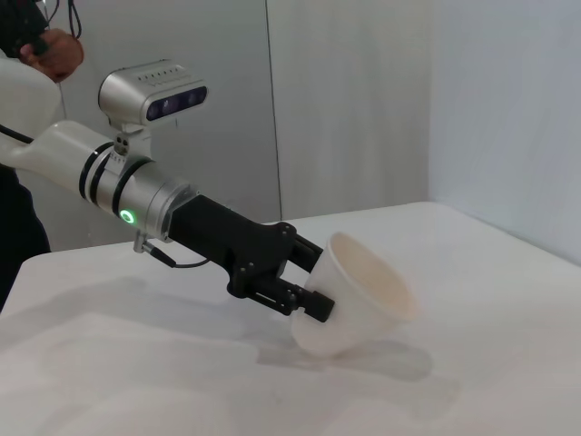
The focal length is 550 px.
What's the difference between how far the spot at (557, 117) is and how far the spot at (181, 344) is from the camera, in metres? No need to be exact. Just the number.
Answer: 0.11
